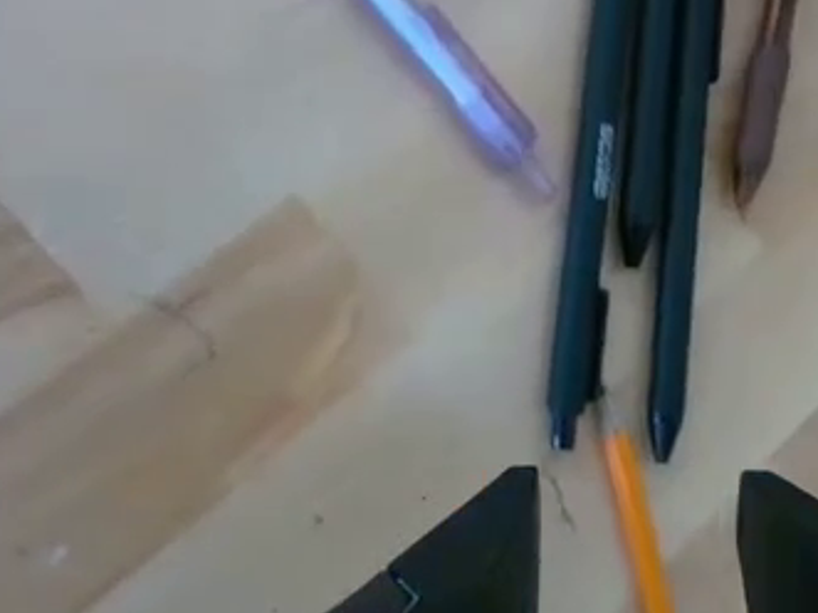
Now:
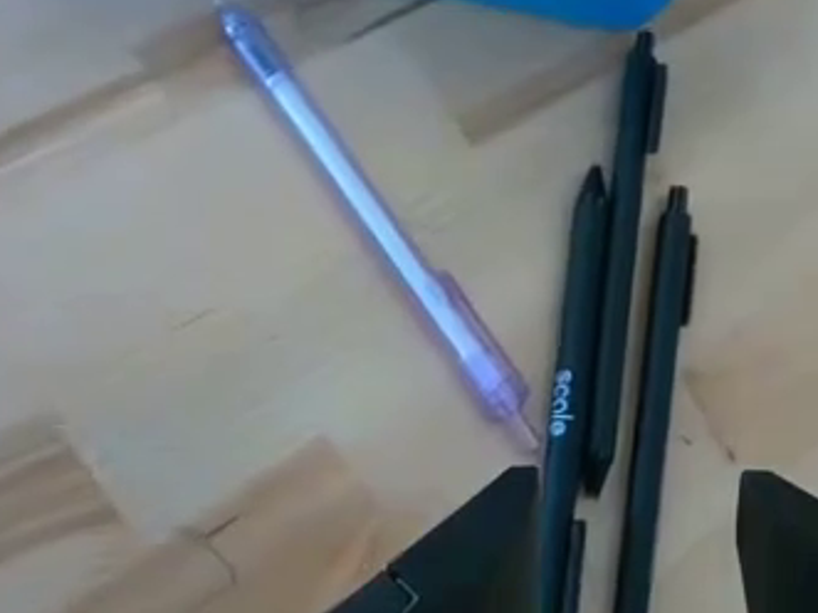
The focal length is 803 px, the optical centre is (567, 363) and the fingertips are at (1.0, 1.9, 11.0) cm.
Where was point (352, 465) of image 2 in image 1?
[331, 229]
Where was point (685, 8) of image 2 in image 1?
out of view
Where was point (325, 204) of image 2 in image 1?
out of view
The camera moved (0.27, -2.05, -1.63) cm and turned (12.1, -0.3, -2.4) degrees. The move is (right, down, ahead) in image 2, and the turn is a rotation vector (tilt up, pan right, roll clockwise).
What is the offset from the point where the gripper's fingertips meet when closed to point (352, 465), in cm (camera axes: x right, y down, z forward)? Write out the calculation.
Match in image 1: (331, 229)
Lens distortion: small
Corrected for the turn = (331, 229) rotated by (-12.1, 0.3, 2.4) degrees = (341, 390)
Parallax in y = 390 − 465 = -75 px
Pixels from centre = 390 − 363 = 27 px
Depth = (focal length × move down − pixels from centre × move ahead) ÷ parallax = (803 × (-2.05) − 27 × (-1.63)) ÷ (-75) = (-1646.15 − (-44.01)) ÷ (-75) = -1602.14 ÷ (-75) = 21.4 cm
Right of the camera = (x − centre x) × depth ÷ focal length = (352 − 567) × 21.4 ÷ 803 = -5.7 cm
Down from the camera = (y − centre y) × depth ÷ focal length = (465 − 363) × 21.4 ÷ 803 = 2.7 cm
From the fingertips = (right, down, depth) − fingertips = (-5.7, 2.7, 21.4) − (1.0, 1.9, 11.0) = (-6.7, 0.8, 10.4) cm
Between the fingers? no
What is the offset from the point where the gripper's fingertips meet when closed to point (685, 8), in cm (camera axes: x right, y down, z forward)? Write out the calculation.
Match in image 1: out of view, so can't triangulate
Depth ≈ 26.7 cm
Right of the camera = (x − centre x) × depth ÷ focal length = (685 − 567) × 26.7 ÷ 803 = 3.9 cm
Down from the camera = (y − centre y) × depth ÷ focal length = (8 − 363) × 26.7 ÷ 803 = -11.8 cm
From the fingertips = (right, down, depth) − fingertips = (3.9, -11.8, 26.7) − (1.0, 1.9, 11.0) = (2.9, -13.7, 15.7) cm
Between the fingers? no
